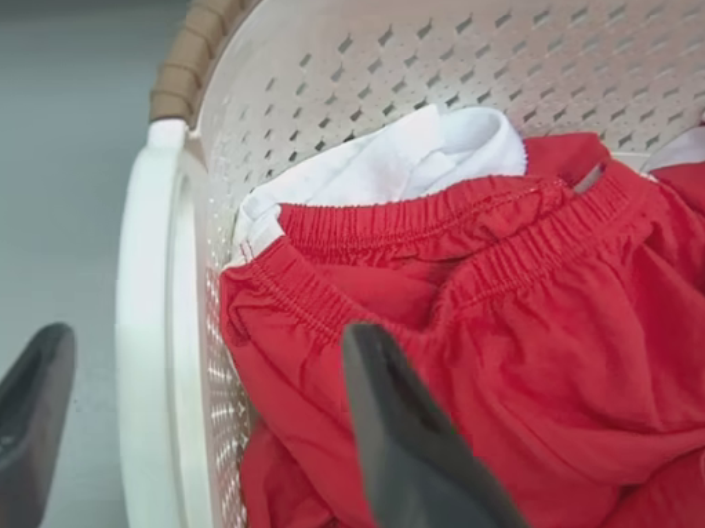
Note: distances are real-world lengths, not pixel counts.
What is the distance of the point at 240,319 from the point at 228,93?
0.287 ft

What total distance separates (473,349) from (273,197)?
8.8 cm

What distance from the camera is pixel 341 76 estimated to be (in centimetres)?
21.5

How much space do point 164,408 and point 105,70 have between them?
9.08 inches

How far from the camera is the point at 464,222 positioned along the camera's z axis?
256 millimetres

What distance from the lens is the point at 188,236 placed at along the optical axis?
5.12 inches

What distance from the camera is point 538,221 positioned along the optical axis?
251mm

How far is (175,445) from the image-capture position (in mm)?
118

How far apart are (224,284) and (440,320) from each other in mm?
74

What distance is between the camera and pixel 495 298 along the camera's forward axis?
24.9 cm

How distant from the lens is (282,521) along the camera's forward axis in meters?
0.229

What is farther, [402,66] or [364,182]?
[364,182]

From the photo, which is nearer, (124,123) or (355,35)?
(355,35)

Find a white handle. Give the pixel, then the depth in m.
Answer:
[151, 415], 0.116 m

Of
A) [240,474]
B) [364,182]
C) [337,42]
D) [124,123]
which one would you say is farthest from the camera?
[124,123]

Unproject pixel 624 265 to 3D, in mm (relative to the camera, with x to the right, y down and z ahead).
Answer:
(92, 1, 253)

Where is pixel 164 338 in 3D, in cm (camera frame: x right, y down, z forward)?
(-3.4, 1.4, 11.9)

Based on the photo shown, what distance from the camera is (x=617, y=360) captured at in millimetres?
241
